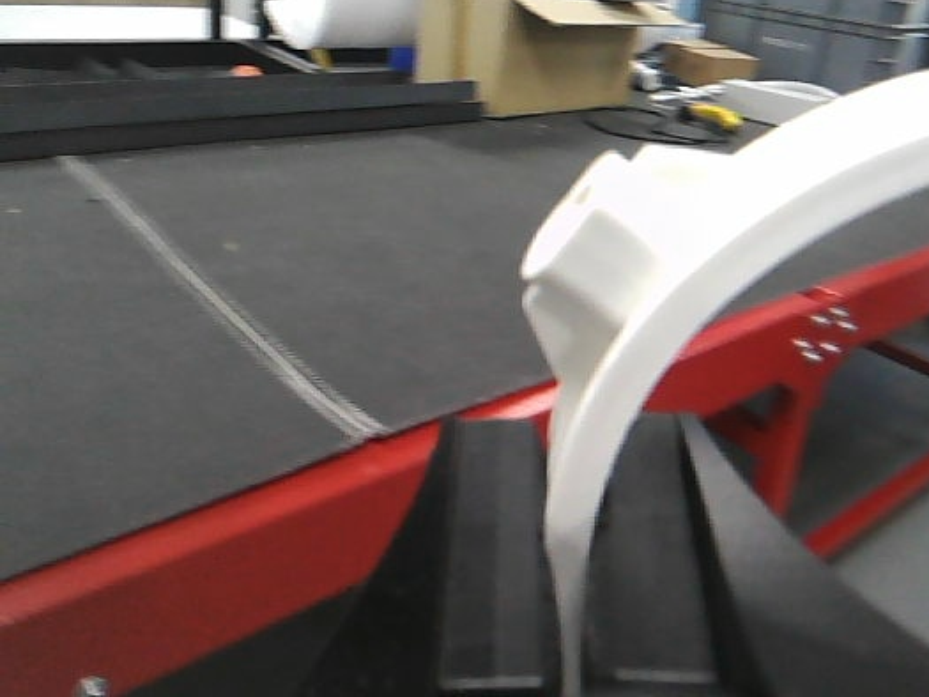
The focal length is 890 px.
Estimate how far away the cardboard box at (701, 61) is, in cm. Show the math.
Actual size ≈ 22.7 cm
Opposite edges: (665, 65), (753, 57)
Apparent size = √((753 - 665)² + (65 - 57)²) = 88 px
Depth = focal length × actual size / apparent size = 890 × 22.7 / 88 = 229.6 cm
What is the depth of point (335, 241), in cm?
109.6
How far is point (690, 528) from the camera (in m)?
0.10
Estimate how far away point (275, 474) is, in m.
0.65
